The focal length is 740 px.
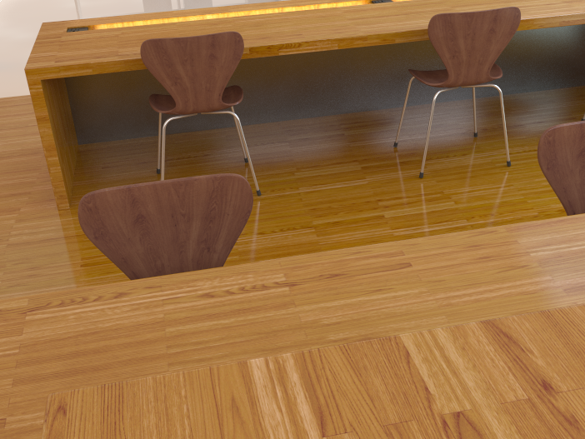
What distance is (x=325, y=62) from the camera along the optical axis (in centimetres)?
381

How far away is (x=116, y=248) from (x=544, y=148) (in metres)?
1.07

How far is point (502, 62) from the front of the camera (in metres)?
4.01

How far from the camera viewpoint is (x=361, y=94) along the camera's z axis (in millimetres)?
3932

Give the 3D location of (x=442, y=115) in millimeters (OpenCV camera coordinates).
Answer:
(782, -543, 3873)

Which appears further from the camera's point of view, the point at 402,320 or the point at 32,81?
the point at 32,81

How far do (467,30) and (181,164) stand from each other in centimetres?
141

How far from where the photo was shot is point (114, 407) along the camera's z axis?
598 millimetres

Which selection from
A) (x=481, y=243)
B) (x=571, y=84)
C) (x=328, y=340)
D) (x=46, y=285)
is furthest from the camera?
(x=571, y=84)

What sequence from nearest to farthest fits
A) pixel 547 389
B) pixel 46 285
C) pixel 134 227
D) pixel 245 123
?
pixel 547 389 < pixel 134 227 < pixel 46 285 < pixel 245 123

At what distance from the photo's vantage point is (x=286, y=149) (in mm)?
3574

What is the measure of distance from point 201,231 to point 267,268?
290 mm

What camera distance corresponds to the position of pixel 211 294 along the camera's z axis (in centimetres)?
142

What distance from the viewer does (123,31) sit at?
327 cm

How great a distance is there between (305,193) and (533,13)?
49.4 inches

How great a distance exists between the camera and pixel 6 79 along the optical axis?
6.84 meters

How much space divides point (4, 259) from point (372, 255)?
178 cm

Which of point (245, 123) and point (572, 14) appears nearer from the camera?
point (572, 14)

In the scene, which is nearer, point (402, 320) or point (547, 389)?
point (547, 389)

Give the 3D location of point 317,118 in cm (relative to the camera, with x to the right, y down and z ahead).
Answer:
(13, -53, 392)

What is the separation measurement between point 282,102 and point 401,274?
2539 millimetres

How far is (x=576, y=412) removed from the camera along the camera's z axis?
0.57 metres

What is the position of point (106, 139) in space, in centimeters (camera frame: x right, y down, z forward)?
(-94, -40, 377)
